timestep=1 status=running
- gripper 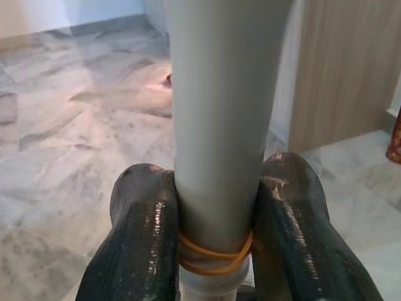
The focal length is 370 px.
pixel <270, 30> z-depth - 6.2 cm
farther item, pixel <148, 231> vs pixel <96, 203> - pixel <96, 203>
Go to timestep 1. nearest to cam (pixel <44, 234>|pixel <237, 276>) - pixel <237, 276>
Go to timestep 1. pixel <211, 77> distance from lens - 6.5 cm
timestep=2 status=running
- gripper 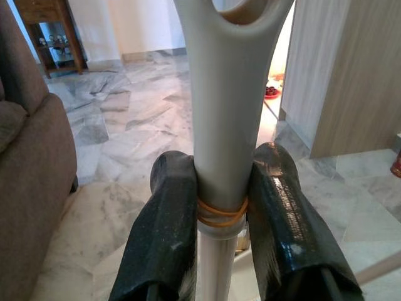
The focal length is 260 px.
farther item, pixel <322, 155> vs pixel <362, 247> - pixel <322, 155>
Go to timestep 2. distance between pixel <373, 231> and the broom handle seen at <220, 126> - 107.4 cm
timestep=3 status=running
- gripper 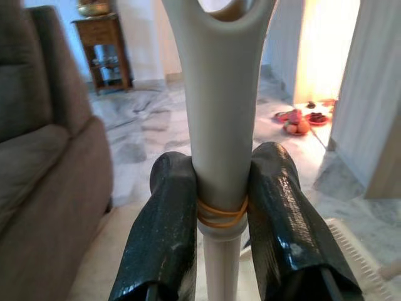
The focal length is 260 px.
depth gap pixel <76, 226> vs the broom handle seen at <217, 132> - 72.4 cm
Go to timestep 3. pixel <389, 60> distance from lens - 88.4 cm
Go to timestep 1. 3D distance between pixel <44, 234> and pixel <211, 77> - 116.5 cm
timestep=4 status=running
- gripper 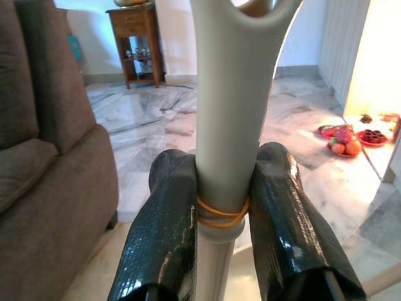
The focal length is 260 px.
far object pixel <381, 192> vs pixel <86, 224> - pixel <381, 192>
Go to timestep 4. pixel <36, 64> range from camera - 73.9 cm
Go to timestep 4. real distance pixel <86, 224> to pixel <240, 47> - 86.6 cm
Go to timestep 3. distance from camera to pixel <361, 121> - 108.5 cm
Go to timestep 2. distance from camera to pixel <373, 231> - 90.5 cm
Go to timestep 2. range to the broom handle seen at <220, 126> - 7.0 cm
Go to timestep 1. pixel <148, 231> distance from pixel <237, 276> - 3.7 cm
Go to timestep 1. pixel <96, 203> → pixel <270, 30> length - 120.0 cm
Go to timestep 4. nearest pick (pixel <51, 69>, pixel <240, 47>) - pixel <240, 47>
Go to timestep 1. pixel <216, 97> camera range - 6.7 cm
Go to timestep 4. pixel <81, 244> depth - 79.6 cm
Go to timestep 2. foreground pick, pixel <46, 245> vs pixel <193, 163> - pixel <193, 163>
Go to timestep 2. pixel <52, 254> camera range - 91.9 cm
